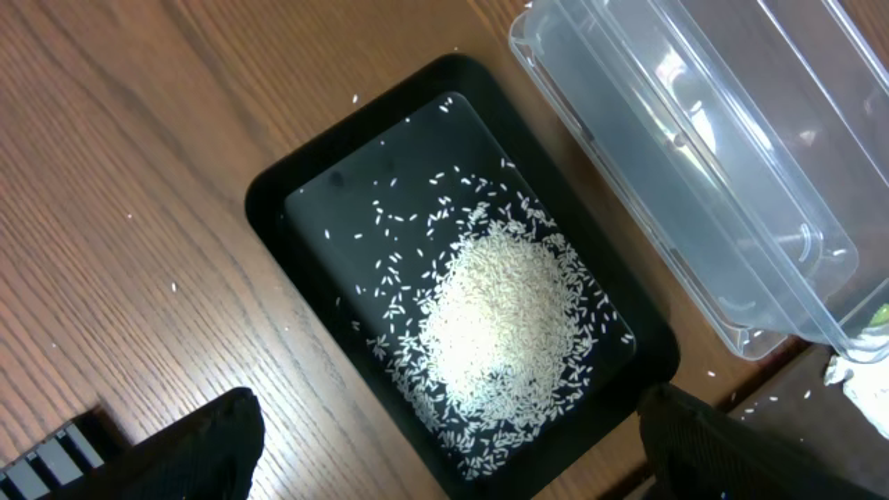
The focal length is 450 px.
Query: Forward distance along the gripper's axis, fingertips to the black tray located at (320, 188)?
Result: 9.4 inches
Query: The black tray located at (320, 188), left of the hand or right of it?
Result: left
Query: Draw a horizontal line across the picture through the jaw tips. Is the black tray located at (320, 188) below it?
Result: no
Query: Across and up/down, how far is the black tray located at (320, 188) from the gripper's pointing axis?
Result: 3.6 inches to the left, then 1.2 inches down
